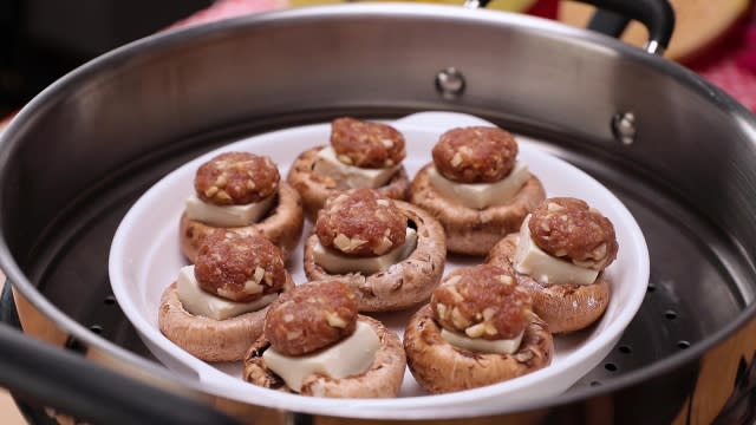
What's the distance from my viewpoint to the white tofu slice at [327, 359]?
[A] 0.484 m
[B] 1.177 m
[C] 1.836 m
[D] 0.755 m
A
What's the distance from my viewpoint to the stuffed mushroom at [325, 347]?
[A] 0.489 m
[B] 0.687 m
A
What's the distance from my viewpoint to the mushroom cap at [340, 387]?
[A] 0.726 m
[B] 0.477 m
B
